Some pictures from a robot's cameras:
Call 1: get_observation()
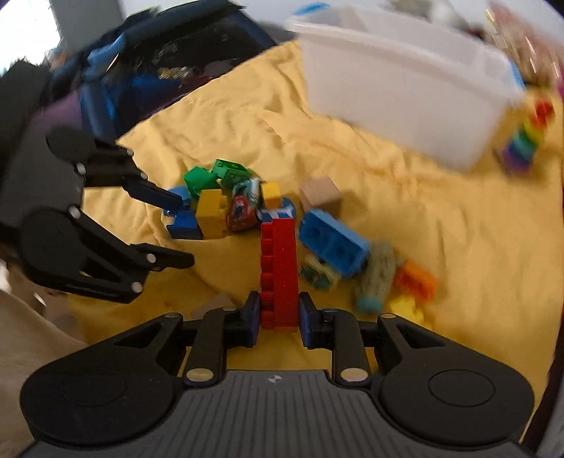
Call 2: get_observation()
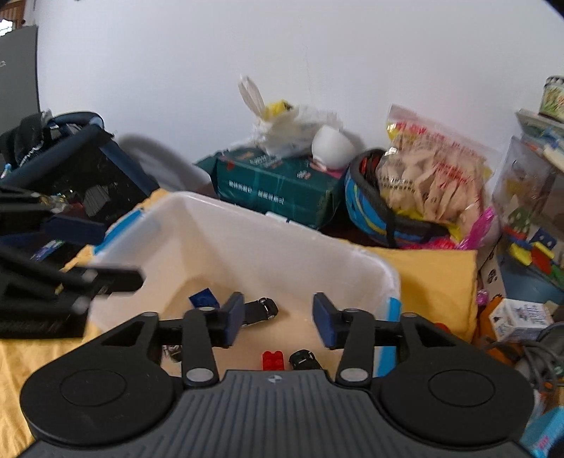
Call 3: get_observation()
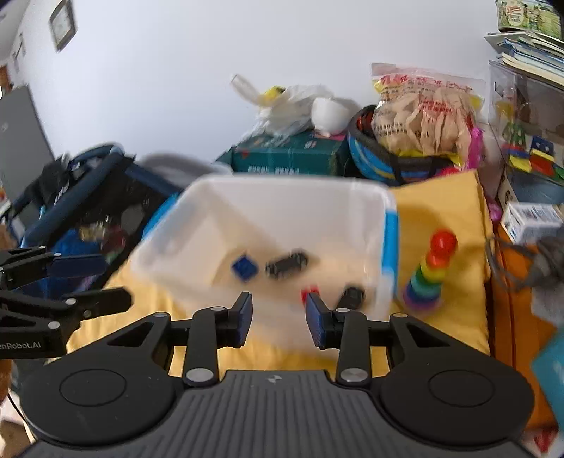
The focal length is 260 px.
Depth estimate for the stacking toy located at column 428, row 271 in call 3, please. around 10.1 in
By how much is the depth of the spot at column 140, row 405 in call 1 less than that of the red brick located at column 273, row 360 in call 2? 8.8 in
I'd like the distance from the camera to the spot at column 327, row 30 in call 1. around 7.9 in
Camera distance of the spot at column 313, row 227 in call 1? around 7.3 in
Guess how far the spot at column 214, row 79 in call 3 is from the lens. around 26.0 in
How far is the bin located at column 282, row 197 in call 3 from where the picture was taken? around 13.0 in
